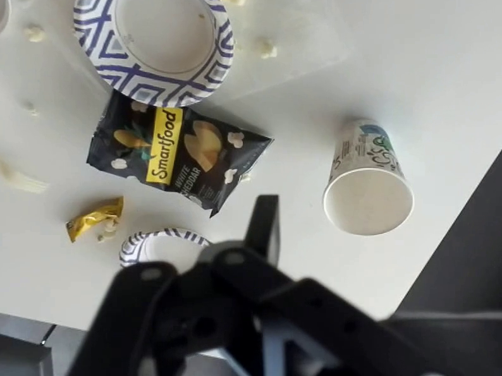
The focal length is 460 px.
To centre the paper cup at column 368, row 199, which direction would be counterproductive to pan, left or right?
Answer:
Left.
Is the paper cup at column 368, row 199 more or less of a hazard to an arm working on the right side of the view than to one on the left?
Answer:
More.
